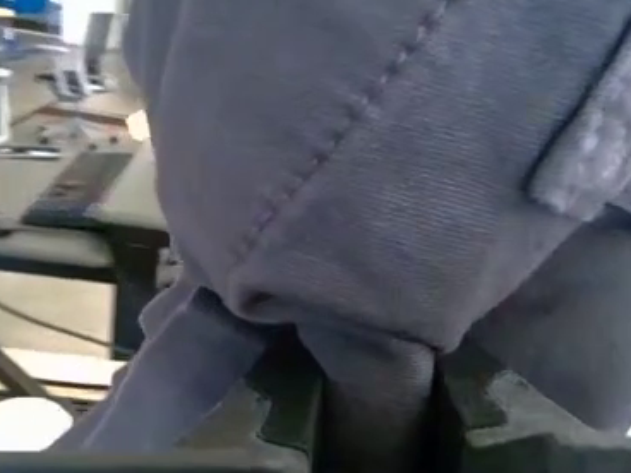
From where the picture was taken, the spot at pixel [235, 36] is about 3.1 in away.
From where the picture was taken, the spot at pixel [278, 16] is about 3.0 in away.
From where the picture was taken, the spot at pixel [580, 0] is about 2.7 in away.
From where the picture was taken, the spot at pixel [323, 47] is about 2.9 in away.
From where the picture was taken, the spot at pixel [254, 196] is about 3.2 in away.
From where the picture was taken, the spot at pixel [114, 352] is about 29.7 in away.
